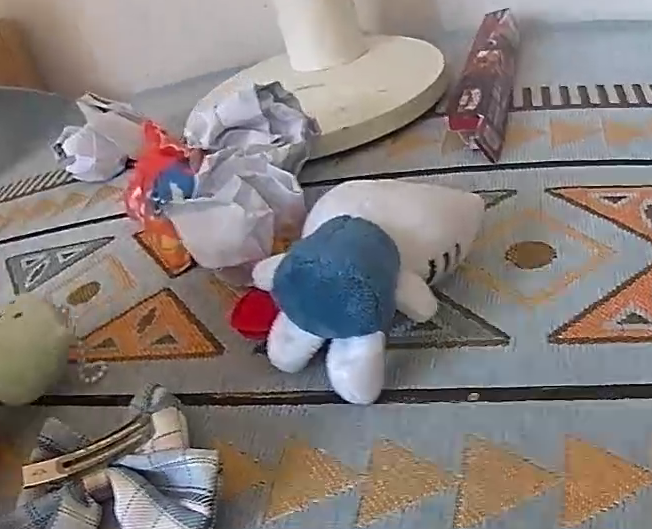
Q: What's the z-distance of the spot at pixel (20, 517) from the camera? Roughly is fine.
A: roughly 16 cm
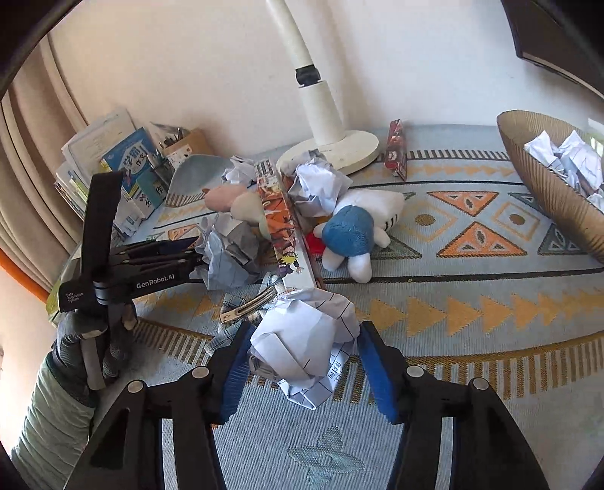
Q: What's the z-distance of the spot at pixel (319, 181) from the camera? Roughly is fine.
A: roughly 17 cm
